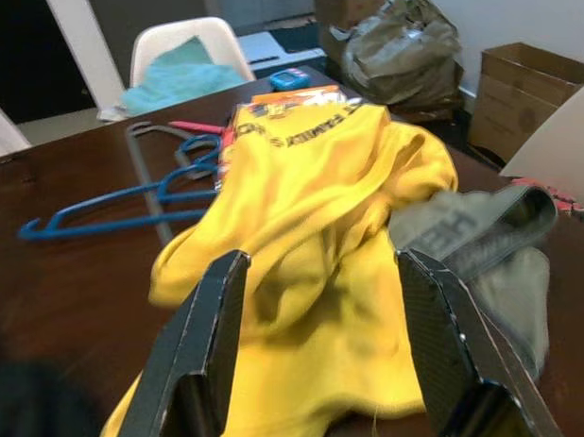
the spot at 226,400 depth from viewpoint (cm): 8.0
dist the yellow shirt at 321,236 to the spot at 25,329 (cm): 27.5
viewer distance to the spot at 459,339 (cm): 7.1
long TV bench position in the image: Can't see any long TV bench.
